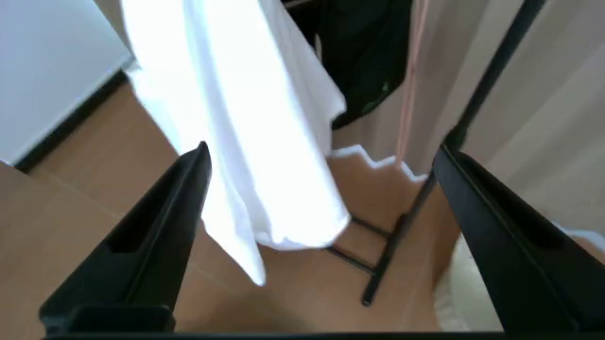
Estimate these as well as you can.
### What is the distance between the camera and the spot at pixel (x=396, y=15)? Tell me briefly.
1.8 ft or so.

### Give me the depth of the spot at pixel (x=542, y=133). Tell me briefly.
3.1 ft, roughly.

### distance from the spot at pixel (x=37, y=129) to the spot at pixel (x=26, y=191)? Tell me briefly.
Straight line: 1.0 ft.

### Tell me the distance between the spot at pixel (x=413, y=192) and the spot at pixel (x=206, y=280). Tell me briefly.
Best guess: 3.2 ft.

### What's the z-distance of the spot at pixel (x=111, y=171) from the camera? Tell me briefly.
I'd estimate 5.1 ft.

